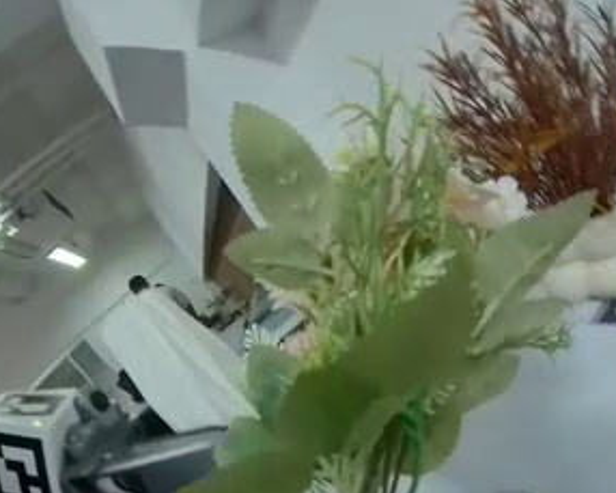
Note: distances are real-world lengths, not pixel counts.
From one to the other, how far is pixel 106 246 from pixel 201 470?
5.524 meters

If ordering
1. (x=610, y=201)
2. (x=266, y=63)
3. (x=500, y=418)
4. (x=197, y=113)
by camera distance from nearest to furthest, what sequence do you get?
(x=500, y=418) < (x=610, y=201) < (x=266, y=63) < (x=197, y=113)

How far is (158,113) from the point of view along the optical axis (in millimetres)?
1088

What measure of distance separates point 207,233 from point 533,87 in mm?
2808

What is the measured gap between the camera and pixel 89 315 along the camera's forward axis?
4621mm

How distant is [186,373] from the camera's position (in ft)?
0.621

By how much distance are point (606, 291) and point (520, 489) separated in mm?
199

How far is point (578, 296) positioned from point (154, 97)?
3.798 ft

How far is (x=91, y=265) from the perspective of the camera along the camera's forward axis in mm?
4703

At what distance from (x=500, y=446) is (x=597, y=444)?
2.58 inches

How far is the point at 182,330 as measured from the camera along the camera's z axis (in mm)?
197

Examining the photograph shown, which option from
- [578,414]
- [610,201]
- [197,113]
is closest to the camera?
[578,414]

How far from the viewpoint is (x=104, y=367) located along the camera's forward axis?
4619mm

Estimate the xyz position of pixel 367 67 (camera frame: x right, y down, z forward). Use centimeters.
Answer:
(10.2, -35.5, 64.0)

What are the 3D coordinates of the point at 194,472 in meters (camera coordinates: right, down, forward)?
(-0.073, 0.125, 0.157)

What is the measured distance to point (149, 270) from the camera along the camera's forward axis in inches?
201.97

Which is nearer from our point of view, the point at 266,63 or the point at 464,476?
the point at 464,476

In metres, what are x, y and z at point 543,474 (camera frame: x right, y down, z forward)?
(0.136, 0.124, 0.123)

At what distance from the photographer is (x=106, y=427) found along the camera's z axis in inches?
8.29

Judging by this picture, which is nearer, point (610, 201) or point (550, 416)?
point (550, 416)

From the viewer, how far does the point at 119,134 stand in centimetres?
321.0

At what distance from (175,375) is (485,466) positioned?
0.213 m
